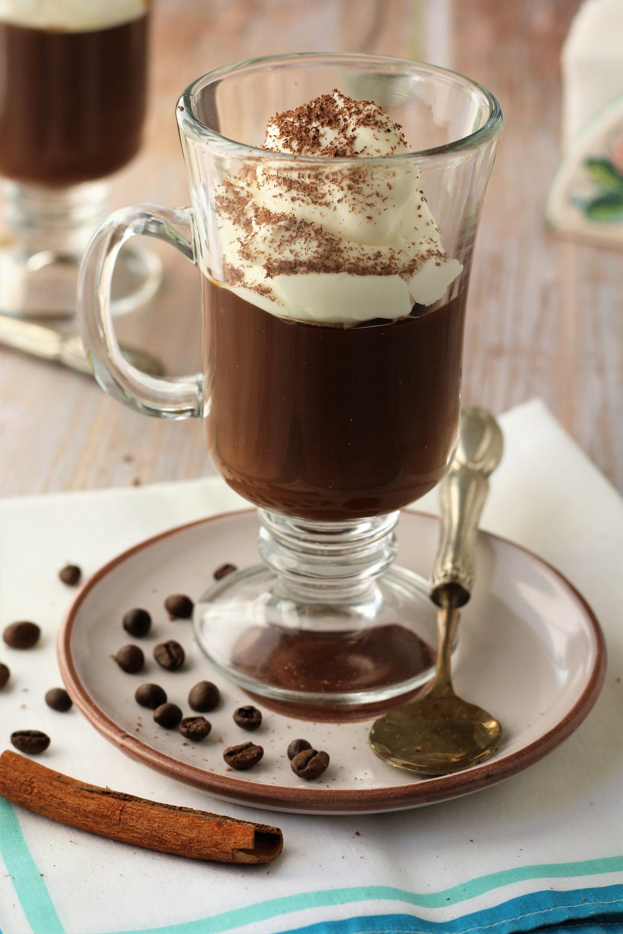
Do you know how wide the coffee pudding at (333,322) is? [cm] Number only.
=> 5.8
How long is the speckled white plate at (492,671)? [cm] Number only.
=> 13.3
How far apart, point to point, are the coffee pudding at (333,322) and the gold spoon at (453,575)? [cm] Number only.
=> 9.3
how long is the thing, the coffee pudding at (333,322)
[cm] Number only.
=> 9.7
Tell me which of the gold spoon at (453,575) and the coffee pudding at (333,322) is more distant from the lens.
=> gold spoon
